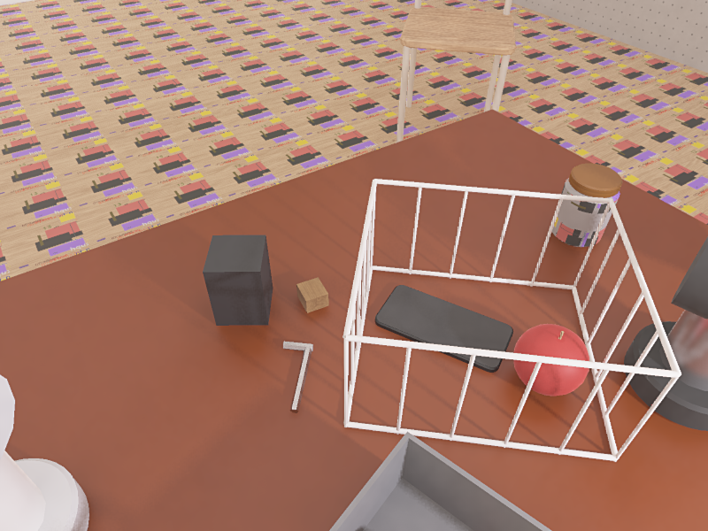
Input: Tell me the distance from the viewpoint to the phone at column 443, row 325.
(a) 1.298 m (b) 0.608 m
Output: b
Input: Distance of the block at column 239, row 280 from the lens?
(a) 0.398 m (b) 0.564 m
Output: b
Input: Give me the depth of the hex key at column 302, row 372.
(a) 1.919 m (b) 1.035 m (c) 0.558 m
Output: c
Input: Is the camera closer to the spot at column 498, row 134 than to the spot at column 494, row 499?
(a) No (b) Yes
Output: a
